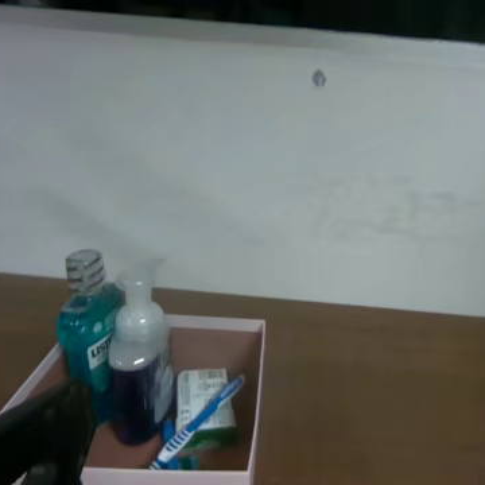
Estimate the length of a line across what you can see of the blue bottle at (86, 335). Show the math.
Actual span ≈ 4.4 cm
Endpoints: (57, 333), (109, 338)
Apparent span = √((109 - 57)² + (338 - 333)²) = 52 px
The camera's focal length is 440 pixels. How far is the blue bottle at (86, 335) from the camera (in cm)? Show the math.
Distance = focal length · actual span / apparent span = 440 · 4.4 / 52 = 37.2 cm
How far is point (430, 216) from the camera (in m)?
0.643
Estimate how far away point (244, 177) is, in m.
0.631
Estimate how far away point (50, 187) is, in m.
0.647
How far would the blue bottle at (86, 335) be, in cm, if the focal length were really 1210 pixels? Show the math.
Distance = focal length · actual span / apparent span = 1210 · 4.4 / 52 = 102.4 cm
